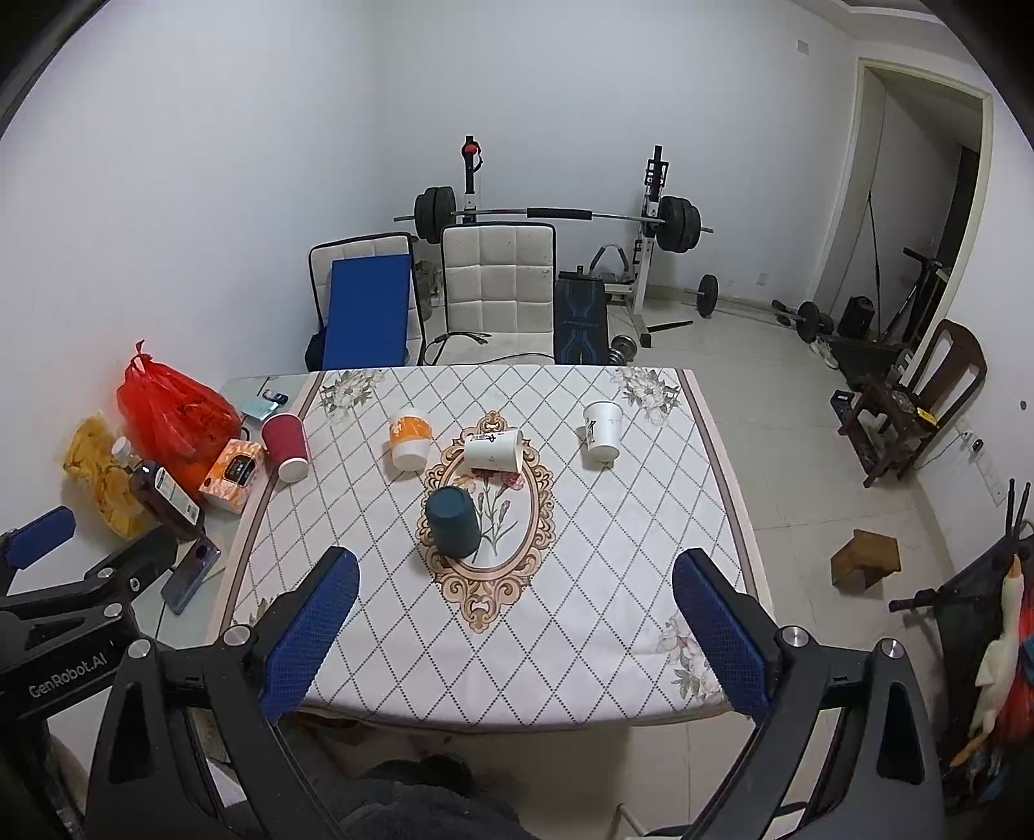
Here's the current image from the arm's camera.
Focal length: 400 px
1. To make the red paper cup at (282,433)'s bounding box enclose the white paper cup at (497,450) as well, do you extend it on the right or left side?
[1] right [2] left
[1]
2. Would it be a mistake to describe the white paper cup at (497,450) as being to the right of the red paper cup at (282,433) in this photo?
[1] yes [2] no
[2]
